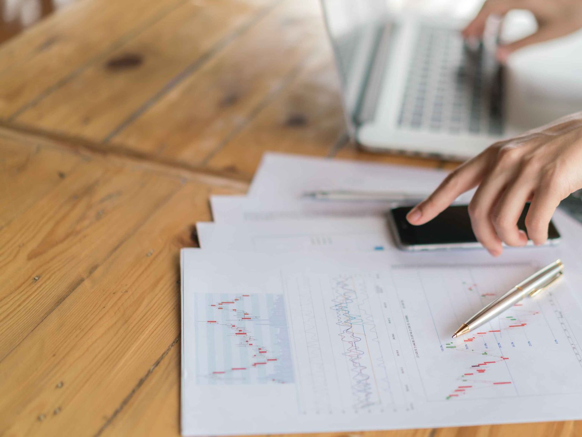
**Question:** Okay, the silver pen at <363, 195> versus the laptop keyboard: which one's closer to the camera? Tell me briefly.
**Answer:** The closer one is the silver pen.

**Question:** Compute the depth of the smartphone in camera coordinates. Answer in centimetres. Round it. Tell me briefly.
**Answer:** Close to 78 cm.

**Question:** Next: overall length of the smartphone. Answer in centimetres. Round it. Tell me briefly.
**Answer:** Maybe 13 cm.

